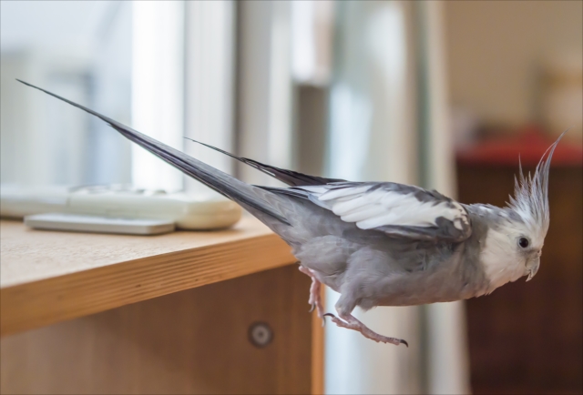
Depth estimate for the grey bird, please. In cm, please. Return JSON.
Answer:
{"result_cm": 42.5}
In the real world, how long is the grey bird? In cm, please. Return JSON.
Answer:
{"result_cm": 31.0}
